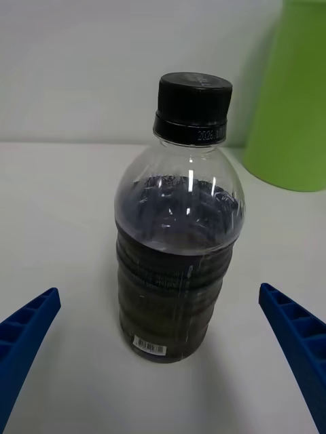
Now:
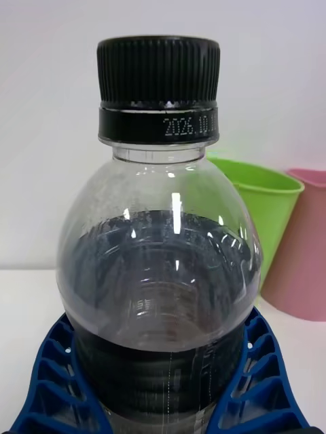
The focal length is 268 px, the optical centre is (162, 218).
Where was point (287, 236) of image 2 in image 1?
out of view
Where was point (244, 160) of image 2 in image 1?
out of view
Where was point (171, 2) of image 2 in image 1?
out of view
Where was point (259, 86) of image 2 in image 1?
out of view
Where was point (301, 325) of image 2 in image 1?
out of view
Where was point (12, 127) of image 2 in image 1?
out of view
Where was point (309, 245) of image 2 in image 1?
out of view
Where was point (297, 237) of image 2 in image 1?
out of view
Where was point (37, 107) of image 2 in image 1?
out of view
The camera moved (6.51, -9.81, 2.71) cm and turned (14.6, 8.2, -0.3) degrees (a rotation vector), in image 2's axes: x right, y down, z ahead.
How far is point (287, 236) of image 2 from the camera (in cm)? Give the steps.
Same point in image 1: out of view, so can't triangulate
Depth ≈ 42.8 cm
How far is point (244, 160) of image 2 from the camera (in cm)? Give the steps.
Same point in image 1: out of view, so can't triangulate
Depth ≈ 46.2 cm
